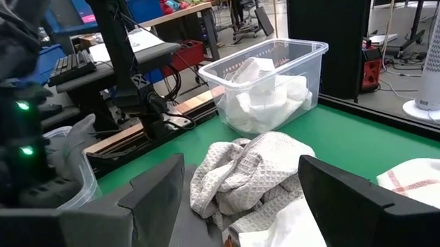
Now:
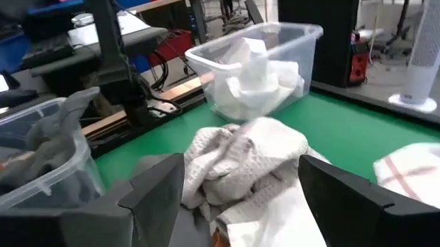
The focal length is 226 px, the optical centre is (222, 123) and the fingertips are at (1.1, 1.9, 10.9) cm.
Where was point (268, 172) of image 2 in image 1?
[277, 184]
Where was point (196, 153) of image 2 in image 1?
[210, 166]
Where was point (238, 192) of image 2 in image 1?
[249, 203]
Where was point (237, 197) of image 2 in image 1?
[248, 208]
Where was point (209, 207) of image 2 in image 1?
[222, 217]
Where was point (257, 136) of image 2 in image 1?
[266, 151]
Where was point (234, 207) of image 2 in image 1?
[245, 217]
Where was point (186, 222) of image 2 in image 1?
[200, 230]
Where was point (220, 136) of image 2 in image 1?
[231, 151]
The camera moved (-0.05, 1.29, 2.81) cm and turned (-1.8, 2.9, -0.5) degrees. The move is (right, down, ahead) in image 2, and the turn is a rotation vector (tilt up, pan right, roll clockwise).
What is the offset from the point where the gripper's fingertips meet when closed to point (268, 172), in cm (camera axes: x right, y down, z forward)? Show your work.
Same point in image 1: (277, 184)
Lens distortion: small
Corrected for the turn = (277, 184) rotated by (1.8, -2.9, 0.5) degrees = (264, 176)
Disparity in x = 264 - 268 = -4 px, too small to triangulate
Estimated depth ≈ 27.3 cm
Right of the camera = (x - centre x) * depth / focal length = (268 - 222) * 27.3 / 226 = 5.6 cm
Down from the camera = (y - centre y) * depth / focal length = (172 - 123) * 27.3 / 226 = 5.9 cm
From the fingertips = (right, down, depth) - fingertips = (5.6, 5.9, 27.3) - (1.1, 1.9, 10.9) = (4.5, 4.0, 16.4) cm
If I closed now, would that point be between the fingertips? no
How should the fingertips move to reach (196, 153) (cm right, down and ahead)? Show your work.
Same point in image 1: (210, 166)
Lens distortion: small
Corrected for the turn = (210, 166) rotated by (1.8, -2.9, 0.5) degrees = (198, 159)
Disparity in y = 159 - 153 = 6 px, too small to triangulate
Estimated depth ≈ 30.3 cm
Right of the camera = (x - centre x) * depth / focal length = (196 - 222) * 30.3 / 226 = -3.5 cm
Down from the camera = (y - centre y) * depth / focal length = (153 - 123) * 30.3 / 226 = 4.0 cm
From the fingertips = (right, down, depth) - fingertips = (-3.5, 4.0, 30.3) - (1.1, 1.9, 10.9) = (-4.6, 2.1, 19.4) cm
If I closed now, would that point be between the fingertips? no
